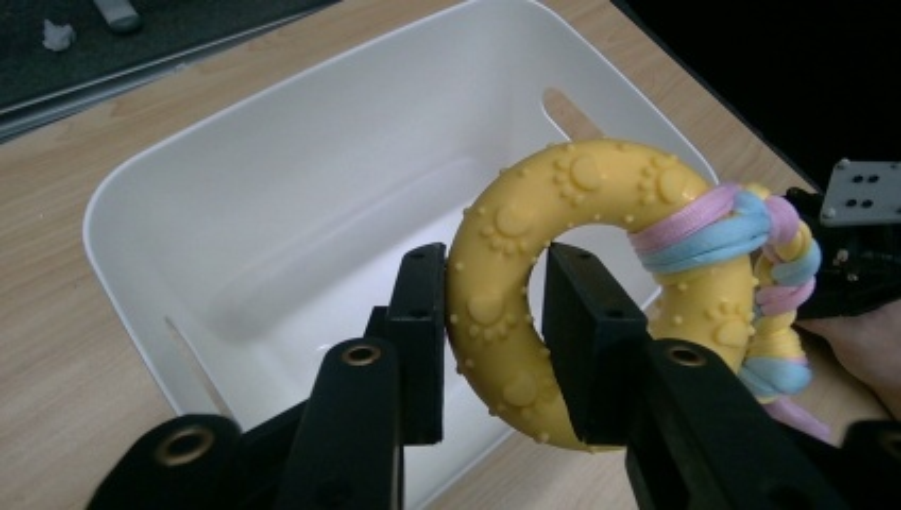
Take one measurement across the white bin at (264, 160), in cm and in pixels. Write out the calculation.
True size ~ 26.2 cm
Opposite edges: (125, 327), (613, 68)
Size in the image = sqrt((613 - 125)**2 + (327 - 68)**2) = 552 px
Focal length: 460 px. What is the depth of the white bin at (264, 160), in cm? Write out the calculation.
Depth = focal length * true size / size in the image = 460 * 26.2 / 552 = 21.8 cm
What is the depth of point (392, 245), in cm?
34.4
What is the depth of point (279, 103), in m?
0.217
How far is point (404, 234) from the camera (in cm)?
34.8
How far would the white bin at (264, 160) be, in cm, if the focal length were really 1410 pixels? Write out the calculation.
Depth = focal length * true size / size in the image = 1410 * 26.2 / 552 = 66.9 cm
